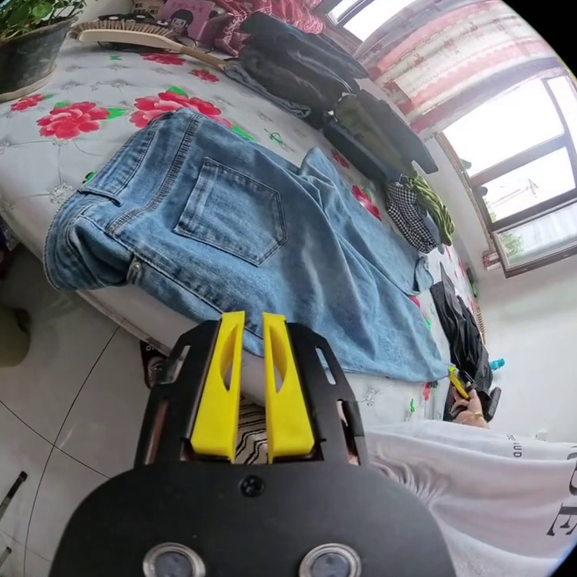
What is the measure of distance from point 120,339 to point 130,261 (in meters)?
0.915

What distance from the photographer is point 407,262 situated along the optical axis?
2.445 ft

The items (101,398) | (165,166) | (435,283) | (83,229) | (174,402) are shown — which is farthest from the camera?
(435,283)

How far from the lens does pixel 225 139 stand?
301mm

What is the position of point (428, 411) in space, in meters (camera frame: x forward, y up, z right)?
(0.593, -0.391, 0.489)

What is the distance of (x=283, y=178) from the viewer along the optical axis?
1.092 feet

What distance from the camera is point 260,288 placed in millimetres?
257

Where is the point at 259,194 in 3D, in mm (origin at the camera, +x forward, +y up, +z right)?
(320, 143, -41)

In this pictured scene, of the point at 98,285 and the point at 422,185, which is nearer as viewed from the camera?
the point at 98,285

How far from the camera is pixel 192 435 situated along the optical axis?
0.178ft

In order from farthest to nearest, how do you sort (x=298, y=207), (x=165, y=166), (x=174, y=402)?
(x=298, y=207) → (x=165, y=166) → (x=174, y=402)

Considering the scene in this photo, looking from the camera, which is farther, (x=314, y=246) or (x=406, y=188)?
(x=406, y=188)

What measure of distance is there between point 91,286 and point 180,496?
0.209 m

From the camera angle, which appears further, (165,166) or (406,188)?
(406,188)

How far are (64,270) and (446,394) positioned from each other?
1.155 metres

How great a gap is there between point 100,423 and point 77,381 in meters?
0.210

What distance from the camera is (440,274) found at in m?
1.080

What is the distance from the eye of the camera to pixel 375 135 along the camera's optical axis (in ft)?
2.050

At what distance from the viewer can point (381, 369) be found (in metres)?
0.408

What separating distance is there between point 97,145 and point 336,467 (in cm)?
44.1

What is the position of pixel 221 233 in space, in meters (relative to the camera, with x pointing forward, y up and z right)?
(0.261, 0.069, -0.081)

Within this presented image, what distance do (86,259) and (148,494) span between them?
0.638 feet

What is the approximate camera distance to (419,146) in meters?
0.572
